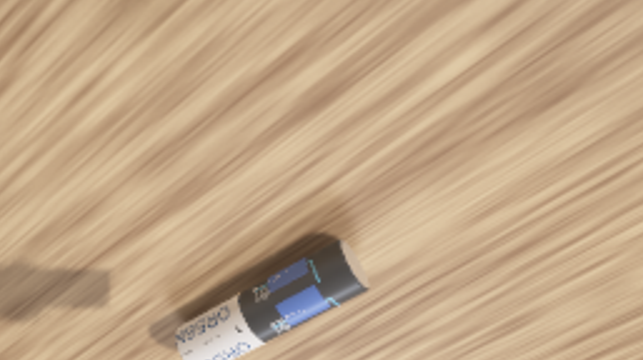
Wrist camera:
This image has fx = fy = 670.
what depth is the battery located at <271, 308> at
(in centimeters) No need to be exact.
approx. 16 cm
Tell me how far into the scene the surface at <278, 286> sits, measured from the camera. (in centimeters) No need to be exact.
approx. 16 cm
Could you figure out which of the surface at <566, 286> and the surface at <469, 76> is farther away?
the surface at <566, 286>
